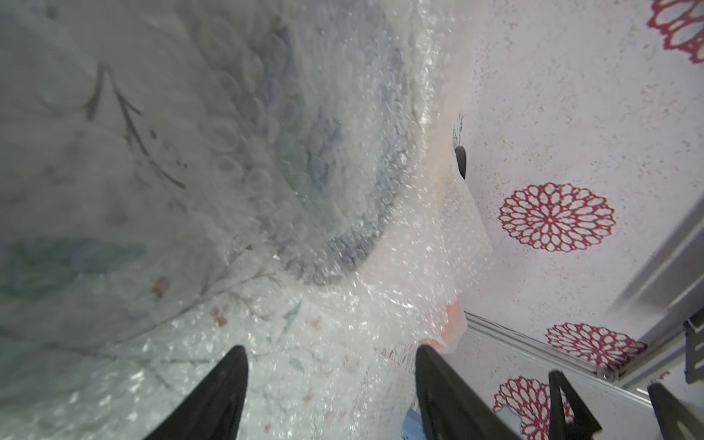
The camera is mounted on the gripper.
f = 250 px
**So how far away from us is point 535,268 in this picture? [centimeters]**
58.0 cm

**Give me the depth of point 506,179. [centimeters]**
48.4 cm

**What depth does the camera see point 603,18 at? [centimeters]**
29.1 cm

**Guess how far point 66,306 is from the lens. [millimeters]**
73 mm

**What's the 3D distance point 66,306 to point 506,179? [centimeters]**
59.1 cm

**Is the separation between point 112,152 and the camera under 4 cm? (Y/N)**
N

